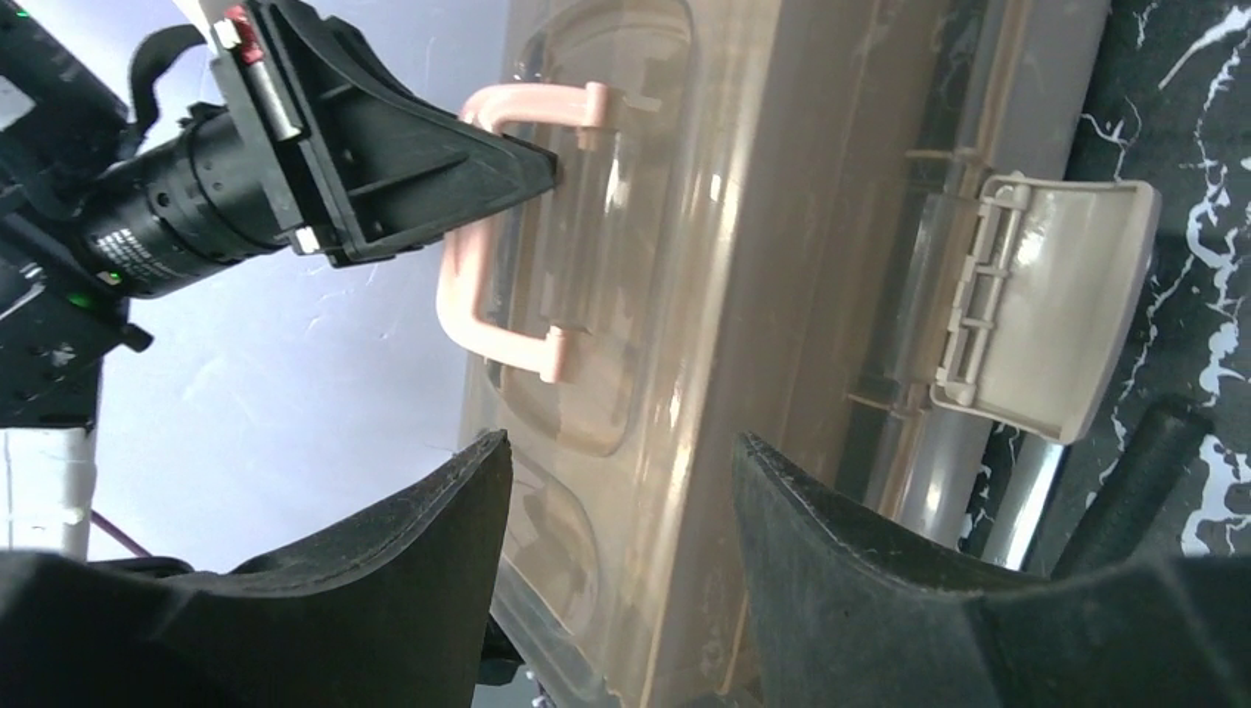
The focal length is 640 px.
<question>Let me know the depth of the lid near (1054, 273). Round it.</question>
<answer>The lid near (1054, 273) sits 22 cm from the camera.</answer>
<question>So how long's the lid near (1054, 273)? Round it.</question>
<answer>The longest measurement of the lid near (1054, 273) is around 9 cm.</answer>
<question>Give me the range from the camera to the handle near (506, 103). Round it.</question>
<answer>The handle near (506, 103) lies at roughly 25 cm from the camera.</answer>
